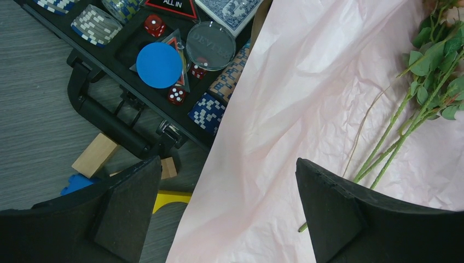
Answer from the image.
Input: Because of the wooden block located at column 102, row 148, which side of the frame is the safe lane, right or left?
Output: right
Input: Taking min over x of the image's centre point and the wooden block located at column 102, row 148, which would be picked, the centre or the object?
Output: the object
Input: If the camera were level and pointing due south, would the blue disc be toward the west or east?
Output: east
